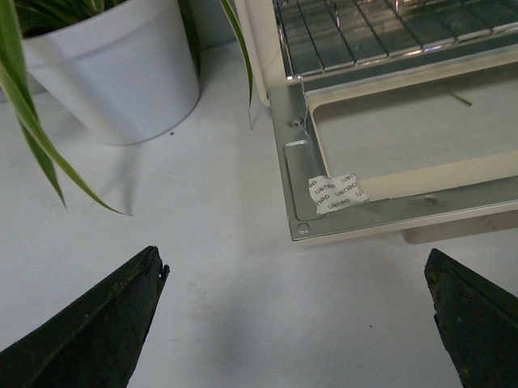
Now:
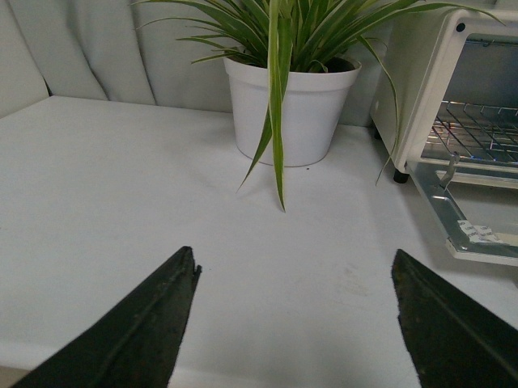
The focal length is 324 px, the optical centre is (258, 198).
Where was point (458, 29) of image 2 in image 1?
out of view
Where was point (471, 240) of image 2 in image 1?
[318, 211]
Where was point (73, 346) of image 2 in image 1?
on the gripper
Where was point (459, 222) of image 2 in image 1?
[310, 182]
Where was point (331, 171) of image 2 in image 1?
[200, 127]
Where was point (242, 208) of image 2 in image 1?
[83, 226]
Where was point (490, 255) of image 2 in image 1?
[336, 232]
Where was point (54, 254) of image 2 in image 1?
out of view
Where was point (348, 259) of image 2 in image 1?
[196, 264]
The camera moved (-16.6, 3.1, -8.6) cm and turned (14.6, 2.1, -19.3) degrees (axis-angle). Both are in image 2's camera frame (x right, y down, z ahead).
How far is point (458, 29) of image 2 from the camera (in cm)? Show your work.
Same point in image 1: out of view, so can't triangulate
Depth by eye ≈ 31.1 cm
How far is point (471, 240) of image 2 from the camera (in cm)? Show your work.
Same point in image 1: (318, 211)
Lens distortion: small
Without the rotation = (318, 211) rotated by (-14.6, -2.1, 19.3) degrees = (286, 313)
Shift in x = 286 − 471 = -185 px
Pixels from centre = 286 − 258 = 28 px
Depth = (focal length × move right − pixels from centre × move ahead) / shift = (324 × (-16.6) − 28 × (-8.6)) / (-185) = (-5378.4 − (-240.8)) / (-185) = -5137.6 / (-185) = 27.8 cm
